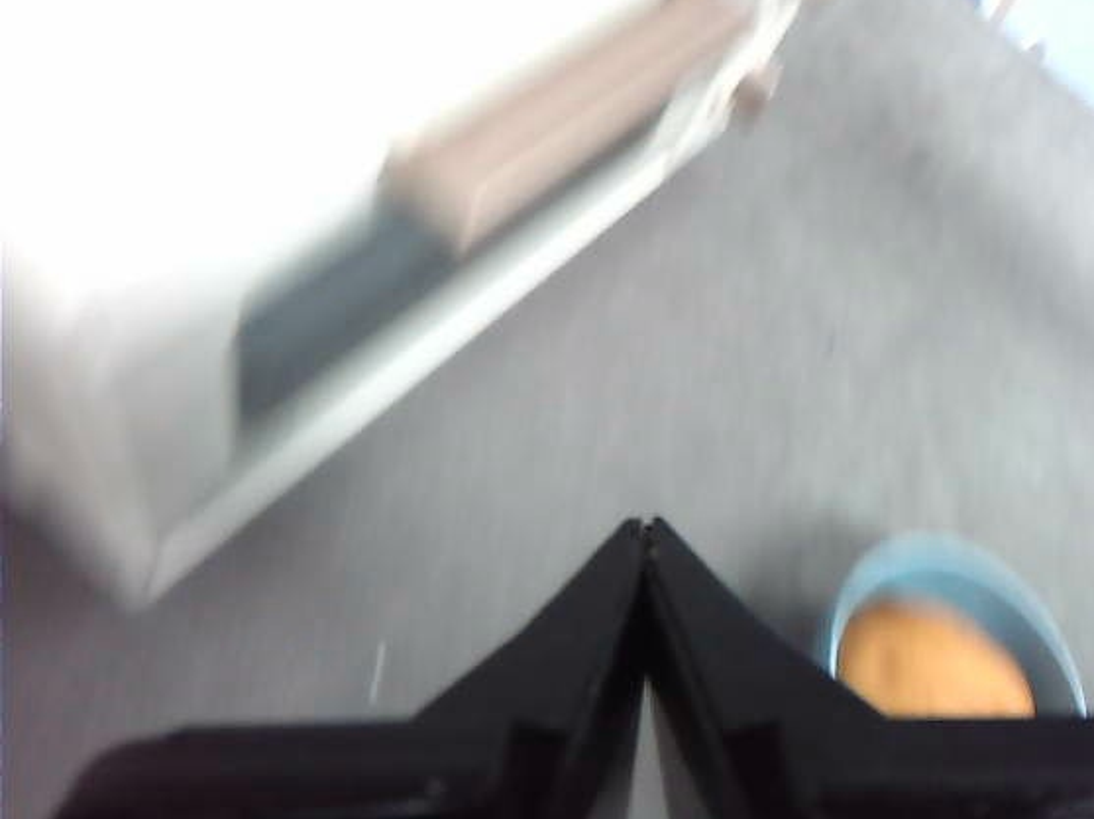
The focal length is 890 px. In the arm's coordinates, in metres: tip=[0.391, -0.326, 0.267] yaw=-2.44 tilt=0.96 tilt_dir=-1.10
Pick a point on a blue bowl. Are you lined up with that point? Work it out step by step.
Blue bowl: pixel (935, 568)
Going straight down, the gripper lands at: (435, 805)
Offset right in the picture: about 0.201 m
Offset up in the picture: about 0.096 m
Picture right, in the arm's axes = (cos(yaw), sin(yaw)) = (cos(-2.44), sin(-2.44)) = (-0.764, -0.645)
Picture up, in the arm's axes = (-sin(yaw), cos(yaw)) = (0.645, -0.764)
Move = offset right * picture right + offset up * picture up = 0.201 * (-0.764, -0.645) + 0.096 * (0.645, -0.764) = (-0.092, -0.203) m
New position = tip + move = (0.391, -0.326) + (-0.092, -0.203) = (0.299, -0.529) m
Distance to move = sqrt((-0.092)^2 + (-0.203)^2) = 0.223 m
Lined up (within 0.02 m)? 0.223 >= 0.02, so no
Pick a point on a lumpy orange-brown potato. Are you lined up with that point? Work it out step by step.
Lumpy orange-brown potato: pixel (914, 656)
Going straight down, the gripper lands at: (435, 805)
Offset right in the picture: about 0.178 m
Offset up in the picture: about 0.055 m
Picture right, in the arm's axes = (cos(yaw), sin(yaw)) = (cos(-2.44), sin(-2.44)) = (-0.764, -0.645)
Picture up, in the arm's axes = (-sin(yaw), cos(yaw)) = (0.645, -0.764)
Move = offset right * picture right + offset up * picture up = 0.178 * (-0.764, -0.645) + 0.055 * (0.645, -0.764) = (-0.101, -0.157) m
New position = tip + move = (0.391, -0.326) + (-0.101, -0.157) = (0.290, -0.483) m
Distance to move = sqrt((-0.101)^2 + (-0.157)^2) = 0.187 m
Lined up (within 0.02 m)? 0.187 >= 0.02, so no
